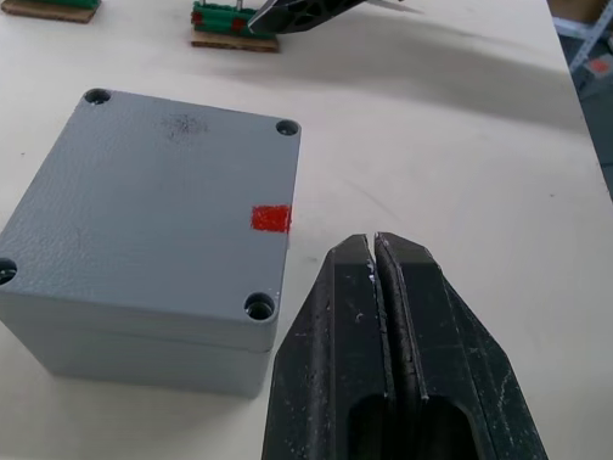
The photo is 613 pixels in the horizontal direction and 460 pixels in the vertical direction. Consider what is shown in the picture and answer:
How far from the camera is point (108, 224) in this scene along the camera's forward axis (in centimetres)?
12.6

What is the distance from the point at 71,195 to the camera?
12.9 centimetres

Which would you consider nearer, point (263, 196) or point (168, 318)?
point (168, 318)

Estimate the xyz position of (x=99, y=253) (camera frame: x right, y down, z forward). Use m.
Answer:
(-0.051, 0.006, 0.120)

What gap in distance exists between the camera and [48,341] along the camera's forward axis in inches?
5.13

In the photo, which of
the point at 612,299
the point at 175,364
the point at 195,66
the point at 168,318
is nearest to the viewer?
the point at 168,318

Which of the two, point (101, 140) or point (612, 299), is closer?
point (101, 140)

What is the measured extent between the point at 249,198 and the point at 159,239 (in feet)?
0.089

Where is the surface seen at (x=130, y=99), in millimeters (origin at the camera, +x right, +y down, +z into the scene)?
(-56, -42, 155)

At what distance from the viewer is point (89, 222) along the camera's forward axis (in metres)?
0.125

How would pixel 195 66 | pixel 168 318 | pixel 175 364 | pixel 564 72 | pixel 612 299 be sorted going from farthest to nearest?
pixel 564 72 > pixel 195 66 > pixel 612 299 > pixel 175 364 > pixel 168 318

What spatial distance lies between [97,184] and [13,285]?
1.35 inches

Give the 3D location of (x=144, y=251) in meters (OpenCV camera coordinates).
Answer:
(-0.041, 0.005, 0.122)

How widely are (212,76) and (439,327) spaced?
22.1 centimetres

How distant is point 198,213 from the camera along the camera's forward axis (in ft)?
0.431

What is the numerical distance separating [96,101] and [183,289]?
0.078 metres

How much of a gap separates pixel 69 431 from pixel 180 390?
32 millimetres

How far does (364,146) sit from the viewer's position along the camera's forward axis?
9.40 inches

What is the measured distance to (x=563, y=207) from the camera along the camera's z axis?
23.6 centimetres

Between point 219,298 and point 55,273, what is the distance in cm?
3.9

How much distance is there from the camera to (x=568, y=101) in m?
0.299

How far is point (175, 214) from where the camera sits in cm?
13.0

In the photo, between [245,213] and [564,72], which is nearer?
[245,213]
